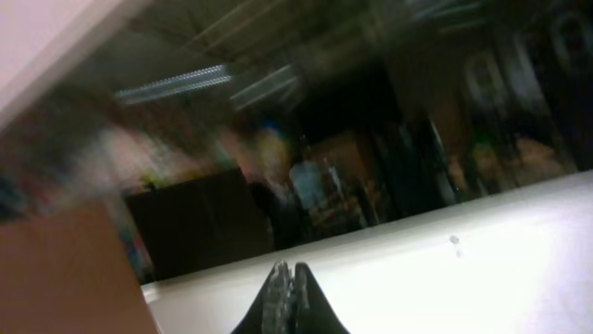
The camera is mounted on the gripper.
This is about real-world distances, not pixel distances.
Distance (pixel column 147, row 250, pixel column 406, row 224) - 91.1 cm
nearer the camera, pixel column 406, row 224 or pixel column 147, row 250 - pixel column 406, row 224
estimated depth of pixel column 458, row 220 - 66.6 cm
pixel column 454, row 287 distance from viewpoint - 68.8 cm
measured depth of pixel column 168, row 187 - 126.6 cm
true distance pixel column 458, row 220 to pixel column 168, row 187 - 107.8 cm
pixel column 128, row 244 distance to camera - 109.6 cm
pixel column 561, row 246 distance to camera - 59.7 cm
